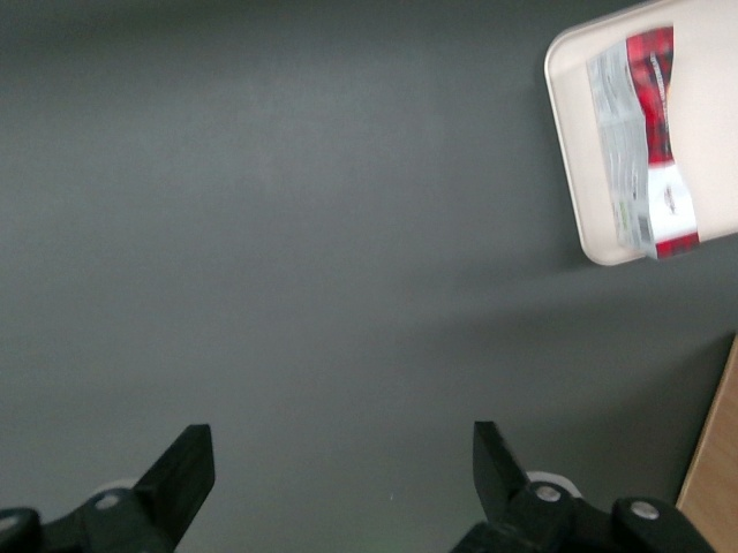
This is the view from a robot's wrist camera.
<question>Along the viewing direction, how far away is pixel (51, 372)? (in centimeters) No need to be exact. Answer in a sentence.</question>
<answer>The distance between the lens and pixel (51, 372) is 64 cm.</answer>
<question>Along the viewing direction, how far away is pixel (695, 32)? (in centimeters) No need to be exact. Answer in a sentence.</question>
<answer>The distance between the lens and pixel (695, 32) is 48 cm.</answer>
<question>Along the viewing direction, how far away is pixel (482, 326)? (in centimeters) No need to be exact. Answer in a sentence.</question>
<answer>The distance between the lens and pixel (482, 326) is 57 cm.</answer>
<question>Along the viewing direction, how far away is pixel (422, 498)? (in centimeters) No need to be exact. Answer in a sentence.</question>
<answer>The distance between the lens and pixel (422, 498) is 64 cm.</answer>
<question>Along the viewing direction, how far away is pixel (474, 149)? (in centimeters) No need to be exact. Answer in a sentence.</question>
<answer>The distance between the lens and pixel (474, 149) is 52 cm.</answer>
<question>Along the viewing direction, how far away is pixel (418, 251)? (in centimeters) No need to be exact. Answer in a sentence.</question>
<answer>The distance between the lens and pixel (418, 251) is 55 cm.</answer>
